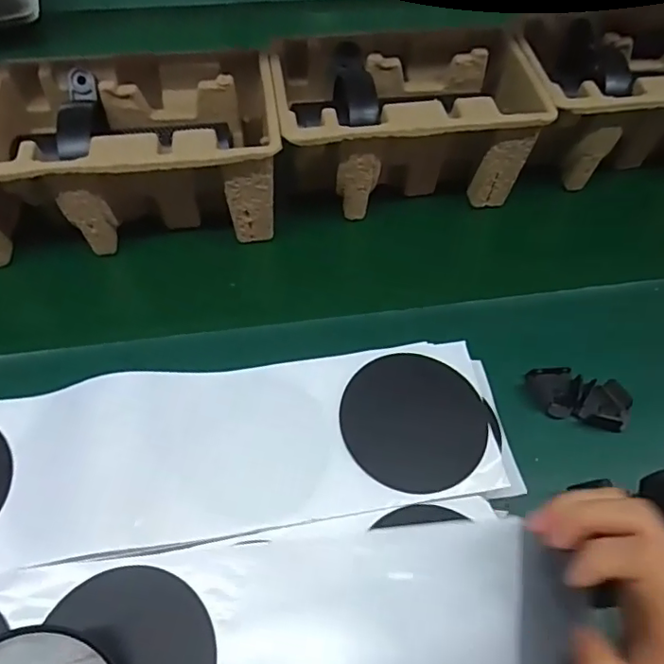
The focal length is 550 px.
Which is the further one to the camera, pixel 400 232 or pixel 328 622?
pixel 400 232

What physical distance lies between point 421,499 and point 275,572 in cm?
9.6

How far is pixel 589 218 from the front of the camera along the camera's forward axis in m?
0.60

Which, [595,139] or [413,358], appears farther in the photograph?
[595,139]

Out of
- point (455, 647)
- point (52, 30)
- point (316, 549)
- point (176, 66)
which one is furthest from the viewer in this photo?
point (52, 30)

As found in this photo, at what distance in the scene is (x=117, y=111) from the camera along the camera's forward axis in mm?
463

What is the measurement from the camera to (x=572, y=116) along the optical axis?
48.3 centimetres

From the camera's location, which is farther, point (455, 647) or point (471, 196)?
point (471, 196)

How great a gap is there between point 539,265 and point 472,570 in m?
0.41

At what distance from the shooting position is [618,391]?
41.5 cm

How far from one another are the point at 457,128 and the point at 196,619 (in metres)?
0.39

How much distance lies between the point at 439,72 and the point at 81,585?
505 mm

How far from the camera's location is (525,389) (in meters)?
0.42

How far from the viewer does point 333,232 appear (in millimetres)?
575

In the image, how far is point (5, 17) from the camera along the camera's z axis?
664 millimetres

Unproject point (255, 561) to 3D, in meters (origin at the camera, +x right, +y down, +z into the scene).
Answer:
(-0.042, 0.128, 0.305)

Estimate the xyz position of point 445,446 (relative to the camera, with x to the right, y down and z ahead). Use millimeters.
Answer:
(73, 74, 353)

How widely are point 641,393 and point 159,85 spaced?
476 millimetres

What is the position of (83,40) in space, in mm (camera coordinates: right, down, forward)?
(-339, -398, 748)

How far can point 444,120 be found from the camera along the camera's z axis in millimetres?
441

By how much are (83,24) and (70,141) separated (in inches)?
17.26

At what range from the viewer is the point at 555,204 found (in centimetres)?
58.5

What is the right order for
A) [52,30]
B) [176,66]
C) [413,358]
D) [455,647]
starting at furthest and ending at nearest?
[52,30] → [176,66] → [413,358] → [455,647]
